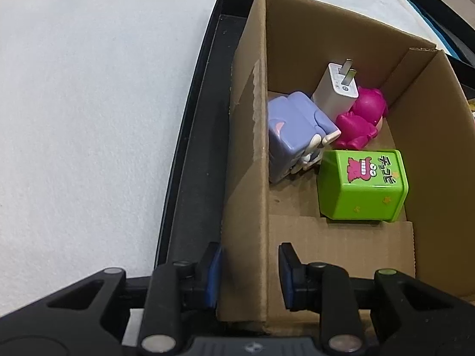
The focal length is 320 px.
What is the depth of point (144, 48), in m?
0.275
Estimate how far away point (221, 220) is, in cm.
19.5
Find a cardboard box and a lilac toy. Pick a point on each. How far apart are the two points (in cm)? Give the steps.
Cardboard box: at (466, 163), depth ≈ 18.5 cm
Lilac toy: at (294, 133), depth ≈ 19.4 cm
Gap in the image plane ≈ 12.3 cm
Depth gap = 19.4 − 18.5 = 0.9 cm
Straight-line distance = √(gap in the image plane² + depth gap²) = √(12.3² + 0.9²) = 12.3 cm
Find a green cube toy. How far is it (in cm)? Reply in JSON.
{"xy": [363, 187], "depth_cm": 19.4}
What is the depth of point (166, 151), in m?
0.233
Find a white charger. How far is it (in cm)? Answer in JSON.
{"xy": [335, 86], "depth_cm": 22.2}
